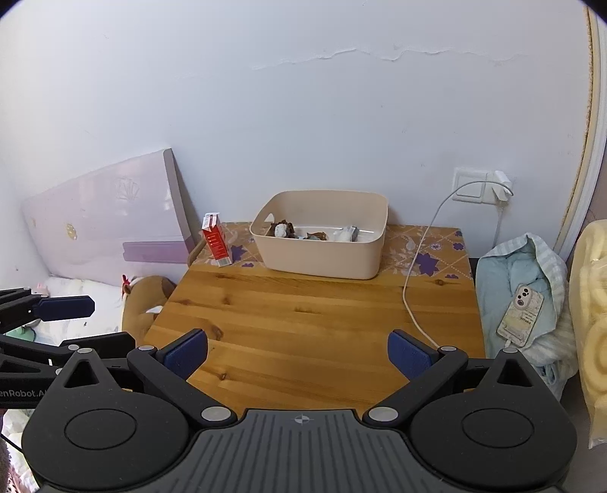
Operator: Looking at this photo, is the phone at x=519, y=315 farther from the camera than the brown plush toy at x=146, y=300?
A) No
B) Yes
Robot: A)
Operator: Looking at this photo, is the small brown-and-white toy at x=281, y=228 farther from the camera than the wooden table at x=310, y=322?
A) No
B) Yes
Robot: B)
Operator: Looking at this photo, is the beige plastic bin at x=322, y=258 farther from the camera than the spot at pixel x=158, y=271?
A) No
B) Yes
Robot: A)
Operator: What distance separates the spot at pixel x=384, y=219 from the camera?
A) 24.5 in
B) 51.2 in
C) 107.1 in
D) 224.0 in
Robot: A)
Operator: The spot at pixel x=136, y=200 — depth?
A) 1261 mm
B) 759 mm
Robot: B)
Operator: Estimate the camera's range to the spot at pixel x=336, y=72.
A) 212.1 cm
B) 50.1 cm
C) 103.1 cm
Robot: B)
